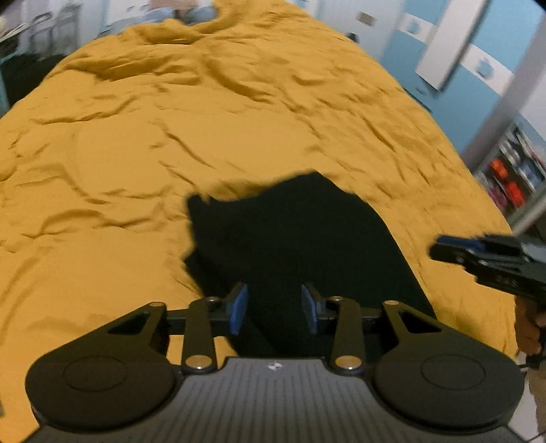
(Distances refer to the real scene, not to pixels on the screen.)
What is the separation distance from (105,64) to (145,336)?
0.836 metres

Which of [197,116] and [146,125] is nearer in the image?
[146,125]

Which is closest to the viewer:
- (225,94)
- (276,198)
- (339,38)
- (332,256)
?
(332,256)

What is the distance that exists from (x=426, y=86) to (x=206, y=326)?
7.394ft

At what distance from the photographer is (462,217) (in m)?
0.440

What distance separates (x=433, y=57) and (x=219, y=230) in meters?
2.170

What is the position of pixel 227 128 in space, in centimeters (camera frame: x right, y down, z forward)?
(-9.9, -20.9, 50.3)

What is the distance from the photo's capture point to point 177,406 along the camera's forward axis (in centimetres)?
4.2

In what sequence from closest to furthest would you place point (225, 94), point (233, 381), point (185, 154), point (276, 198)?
point (233, 381) < point (276, 198) < point (185, 154) < point (225, 94)

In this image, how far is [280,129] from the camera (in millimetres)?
547

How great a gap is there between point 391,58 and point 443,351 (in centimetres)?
257.6

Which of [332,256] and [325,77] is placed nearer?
[332,256]

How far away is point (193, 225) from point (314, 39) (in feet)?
2.921

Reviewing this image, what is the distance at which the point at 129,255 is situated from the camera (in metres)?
0.273

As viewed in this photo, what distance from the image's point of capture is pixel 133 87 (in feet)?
1.719

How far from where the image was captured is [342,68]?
2.266ft

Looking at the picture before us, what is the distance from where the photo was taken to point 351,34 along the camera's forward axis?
1550 mm

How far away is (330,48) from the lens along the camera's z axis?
0.737 metres

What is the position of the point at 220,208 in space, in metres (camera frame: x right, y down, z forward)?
(-0.068, -0.024, 0.314)

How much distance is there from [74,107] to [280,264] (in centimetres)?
62.1

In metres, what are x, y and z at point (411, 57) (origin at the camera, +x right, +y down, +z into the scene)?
(1.179, -1.465, 1.582)

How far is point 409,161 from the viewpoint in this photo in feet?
1.886

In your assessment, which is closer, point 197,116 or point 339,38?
point 197,116
